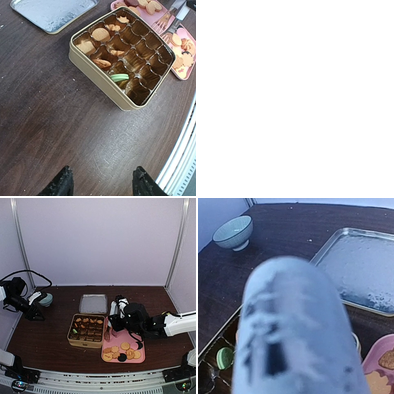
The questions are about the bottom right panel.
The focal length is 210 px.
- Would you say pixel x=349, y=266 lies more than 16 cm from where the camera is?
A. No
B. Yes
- B
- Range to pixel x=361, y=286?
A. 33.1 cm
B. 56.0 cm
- A
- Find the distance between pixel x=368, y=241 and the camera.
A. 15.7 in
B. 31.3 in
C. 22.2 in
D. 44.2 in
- A
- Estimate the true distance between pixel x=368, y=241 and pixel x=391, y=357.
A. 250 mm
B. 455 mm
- A
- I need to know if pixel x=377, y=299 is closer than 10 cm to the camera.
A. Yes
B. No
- B
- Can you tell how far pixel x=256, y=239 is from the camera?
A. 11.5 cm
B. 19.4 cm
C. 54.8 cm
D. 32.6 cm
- C
